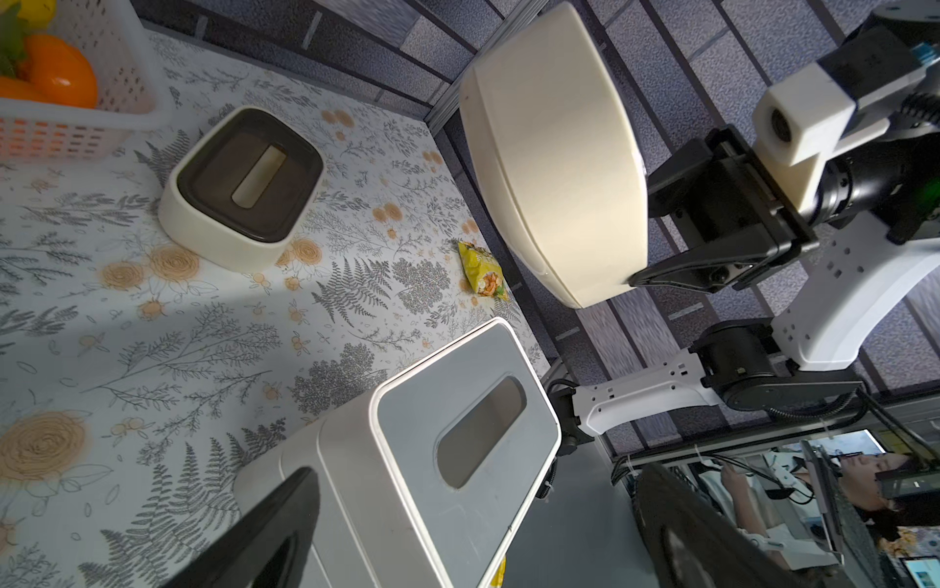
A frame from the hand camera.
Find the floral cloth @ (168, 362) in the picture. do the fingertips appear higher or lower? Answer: Lower.
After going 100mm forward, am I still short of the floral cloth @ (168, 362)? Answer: Yes.
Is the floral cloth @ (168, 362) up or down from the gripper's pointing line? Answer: Down.
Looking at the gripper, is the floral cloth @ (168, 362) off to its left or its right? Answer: left
